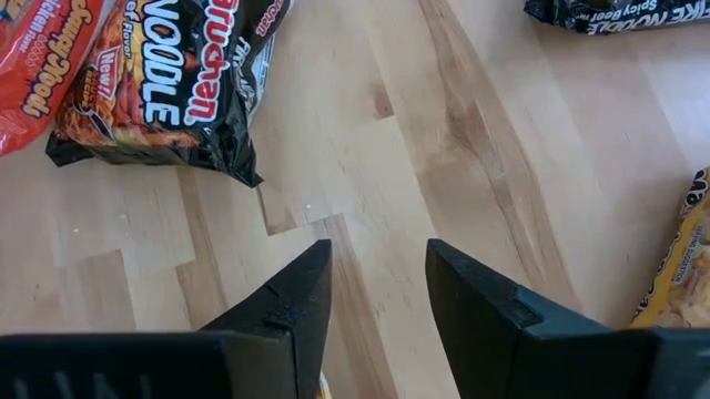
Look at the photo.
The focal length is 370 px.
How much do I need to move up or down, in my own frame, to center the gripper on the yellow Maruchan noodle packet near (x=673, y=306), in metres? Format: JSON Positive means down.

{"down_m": 0.039}

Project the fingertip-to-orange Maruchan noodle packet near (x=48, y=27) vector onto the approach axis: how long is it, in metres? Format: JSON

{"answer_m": 0.077}

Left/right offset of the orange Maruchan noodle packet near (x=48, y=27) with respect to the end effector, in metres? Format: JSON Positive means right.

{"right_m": -0.143}

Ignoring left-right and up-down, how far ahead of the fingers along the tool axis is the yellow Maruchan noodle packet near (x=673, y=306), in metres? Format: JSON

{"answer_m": 0.030}

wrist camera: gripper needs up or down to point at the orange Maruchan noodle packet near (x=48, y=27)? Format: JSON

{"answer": "up"}

